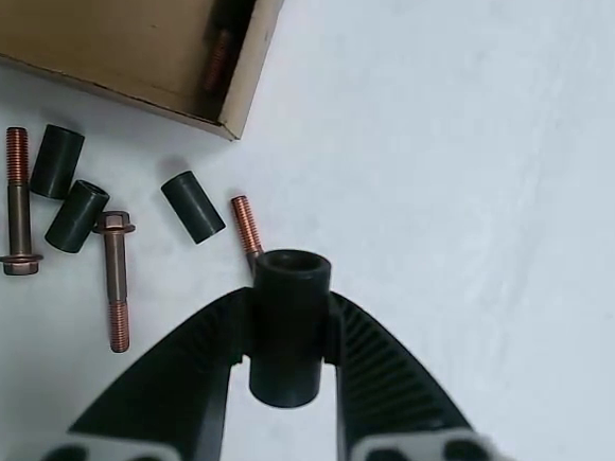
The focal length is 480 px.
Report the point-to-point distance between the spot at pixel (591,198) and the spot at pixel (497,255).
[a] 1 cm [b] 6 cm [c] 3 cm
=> b
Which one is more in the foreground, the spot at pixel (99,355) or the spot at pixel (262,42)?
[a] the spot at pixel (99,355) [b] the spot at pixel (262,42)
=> b
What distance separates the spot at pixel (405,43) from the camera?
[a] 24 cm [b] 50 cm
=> a
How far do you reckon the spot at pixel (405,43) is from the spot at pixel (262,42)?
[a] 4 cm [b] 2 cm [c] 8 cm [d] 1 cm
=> c
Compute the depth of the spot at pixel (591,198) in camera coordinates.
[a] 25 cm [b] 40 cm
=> a
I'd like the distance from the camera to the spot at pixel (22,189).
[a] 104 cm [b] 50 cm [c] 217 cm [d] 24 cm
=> d
